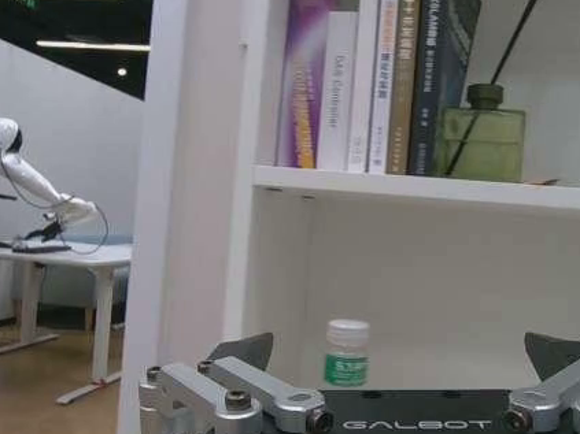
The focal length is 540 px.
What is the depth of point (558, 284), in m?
0.691
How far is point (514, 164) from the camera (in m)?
0.578
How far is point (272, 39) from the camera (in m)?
0.518
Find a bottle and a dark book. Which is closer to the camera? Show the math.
Bottle: pixel (347, 334), depth ≈ 50.3 cm
Dark book: pixel (450, 0), depth ≈ 55.6 cm
Compare the depths: 50.3 < 55.6
Closer to the camera: bottle
